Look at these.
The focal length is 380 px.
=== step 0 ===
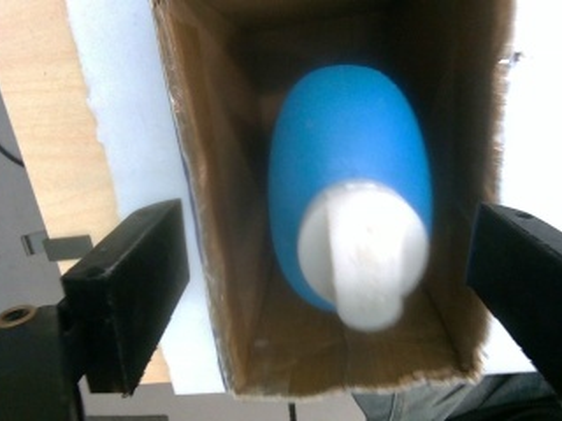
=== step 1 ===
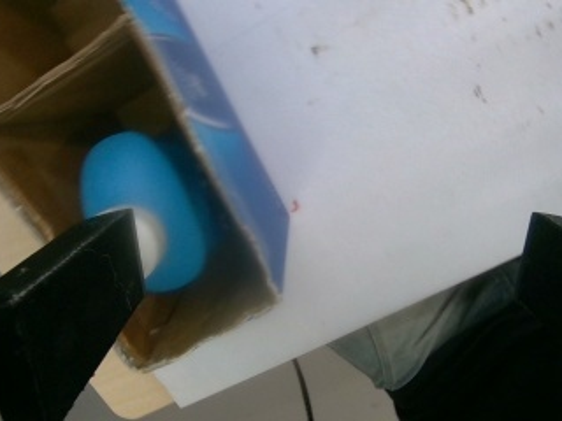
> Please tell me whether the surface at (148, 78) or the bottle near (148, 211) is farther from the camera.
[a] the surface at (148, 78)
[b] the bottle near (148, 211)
[a]
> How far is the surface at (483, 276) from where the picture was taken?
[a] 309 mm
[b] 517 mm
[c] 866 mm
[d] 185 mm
[b]
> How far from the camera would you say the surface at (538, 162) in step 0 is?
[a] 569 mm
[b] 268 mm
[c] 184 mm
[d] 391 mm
[b]
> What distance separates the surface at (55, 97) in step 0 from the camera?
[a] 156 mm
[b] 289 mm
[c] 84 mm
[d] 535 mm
[b]
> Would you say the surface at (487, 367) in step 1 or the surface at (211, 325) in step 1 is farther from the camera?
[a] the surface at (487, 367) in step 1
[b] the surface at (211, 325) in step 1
[a]
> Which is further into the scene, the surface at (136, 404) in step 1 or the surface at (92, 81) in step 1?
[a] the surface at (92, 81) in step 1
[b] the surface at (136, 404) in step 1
[b]
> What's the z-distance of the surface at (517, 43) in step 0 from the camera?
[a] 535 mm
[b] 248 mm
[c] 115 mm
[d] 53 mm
[b]
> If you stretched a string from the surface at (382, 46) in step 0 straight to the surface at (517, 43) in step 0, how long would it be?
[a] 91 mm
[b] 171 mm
[a]
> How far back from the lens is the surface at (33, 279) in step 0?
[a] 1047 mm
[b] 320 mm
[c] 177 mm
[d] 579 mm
[a]
